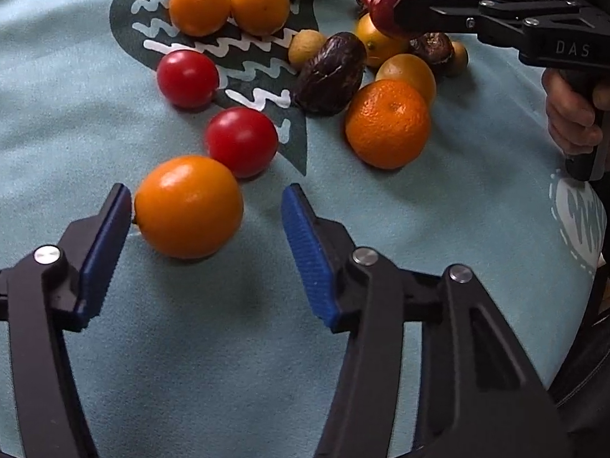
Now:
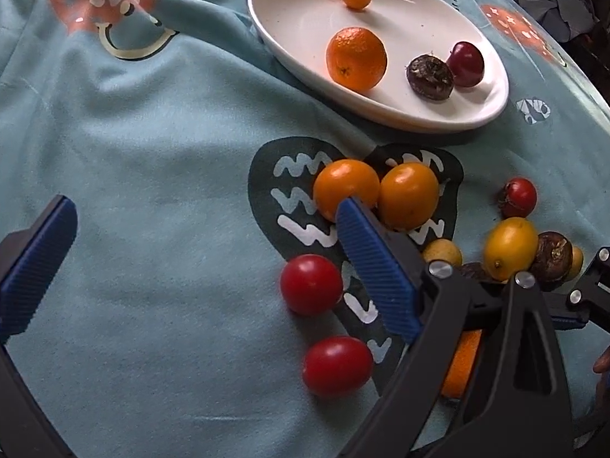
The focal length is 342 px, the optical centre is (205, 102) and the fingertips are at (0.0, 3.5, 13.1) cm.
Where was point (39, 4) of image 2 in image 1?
out of view
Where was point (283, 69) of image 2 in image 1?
out of view
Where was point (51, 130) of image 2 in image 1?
out of view
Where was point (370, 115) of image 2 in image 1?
out of view
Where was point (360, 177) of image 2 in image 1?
out of view
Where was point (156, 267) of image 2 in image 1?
[41, 103]
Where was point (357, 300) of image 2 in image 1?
[240, 94]
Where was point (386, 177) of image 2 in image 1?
out of view
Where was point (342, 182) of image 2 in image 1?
out of view
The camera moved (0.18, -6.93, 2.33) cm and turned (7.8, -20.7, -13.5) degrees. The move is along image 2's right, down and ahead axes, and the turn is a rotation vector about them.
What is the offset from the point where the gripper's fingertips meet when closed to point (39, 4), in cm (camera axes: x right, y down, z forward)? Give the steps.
Match in image 1: out of view, so can't triangulate
Depth by eye ≈ 28.2 cm
Right of the camera ≈ -15.4 cm
Down from the camera ≈ -9.1 cm
Offset = (right, down, depth) − fingertips = (-15.4, -9.1, 28.2) − (0.0, 3.5, 13.1) = (-15.4, -12.6, 15.1) cm
Between the fingers? no
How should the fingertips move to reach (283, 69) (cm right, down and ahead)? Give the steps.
Match in image 1: out of view, so can't triangulate
Depth by eye ≈ 23.8 cm
Right of the camera ≈ 5.6 cm
Down from the camera ≈ -2.4 cm
Offset = (right, down, depth) − fingertips = (5.6, -2.4, 23.8) − (0.0, 3.5, 13.1) = (5.6, -5.9, 10.7) cm
Between the fingers? no
